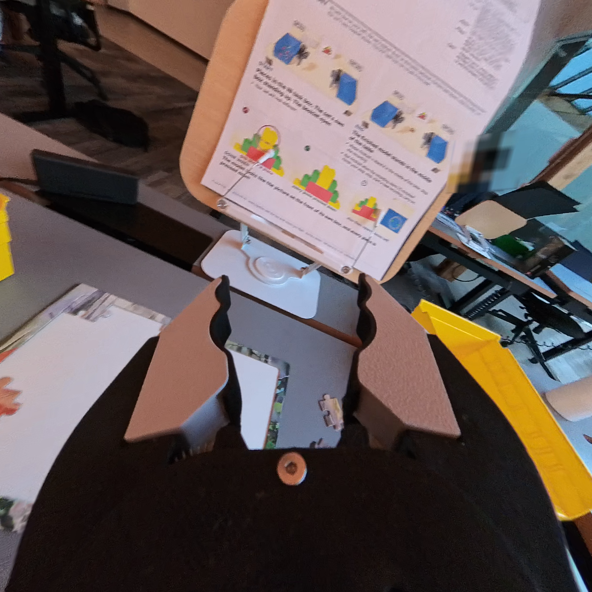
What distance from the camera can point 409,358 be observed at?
80 mm

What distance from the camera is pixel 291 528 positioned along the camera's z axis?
0.139 ft

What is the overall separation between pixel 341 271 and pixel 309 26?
27.7 cm

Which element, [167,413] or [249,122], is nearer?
[167,413]

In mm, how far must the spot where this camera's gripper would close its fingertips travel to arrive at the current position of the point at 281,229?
212

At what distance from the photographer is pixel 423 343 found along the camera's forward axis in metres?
0.085

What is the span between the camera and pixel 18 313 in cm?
26.9

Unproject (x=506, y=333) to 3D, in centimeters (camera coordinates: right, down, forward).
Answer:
(225.1, 39.7, 265.3)

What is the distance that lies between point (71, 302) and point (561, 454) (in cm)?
71.3

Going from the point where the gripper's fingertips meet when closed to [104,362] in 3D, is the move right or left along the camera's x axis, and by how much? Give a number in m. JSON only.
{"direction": "left", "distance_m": 0.209}

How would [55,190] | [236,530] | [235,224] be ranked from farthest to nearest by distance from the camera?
[235,224] → [55,190] → [236,530]

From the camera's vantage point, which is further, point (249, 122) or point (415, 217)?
point (415, 217)

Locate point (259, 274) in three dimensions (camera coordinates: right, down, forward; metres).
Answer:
(-0.070, -0.041, 0.472)

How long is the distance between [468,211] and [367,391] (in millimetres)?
1886

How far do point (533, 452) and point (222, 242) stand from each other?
64.6 cm

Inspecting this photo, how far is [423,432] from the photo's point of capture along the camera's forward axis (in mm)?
60

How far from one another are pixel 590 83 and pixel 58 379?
5.130m

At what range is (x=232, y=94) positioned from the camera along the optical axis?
0.299 meters

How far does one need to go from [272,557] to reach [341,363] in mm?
400

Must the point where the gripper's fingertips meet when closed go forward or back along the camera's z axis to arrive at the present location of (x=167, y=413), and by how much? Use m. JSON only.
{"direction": "back", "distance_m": 0.089}

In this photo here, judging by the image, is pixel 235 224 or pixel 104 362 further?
pixel 235 224

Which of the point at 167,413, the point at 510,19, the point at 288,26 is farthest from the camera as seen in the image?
the point at 510,19

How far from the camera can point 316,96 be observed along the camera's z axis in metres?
0.295

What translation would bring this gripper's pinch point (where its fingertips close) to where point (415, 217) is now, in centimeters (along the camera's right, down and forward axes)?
(16.6, -9.5, 19.0)

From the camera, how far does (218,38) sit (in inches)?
11.08

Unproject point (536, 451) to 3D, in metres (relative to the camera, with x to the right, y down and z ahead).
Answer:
(0.385, 0.249, 0.398)

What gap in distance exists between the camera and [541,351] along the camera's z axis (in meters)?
2.632
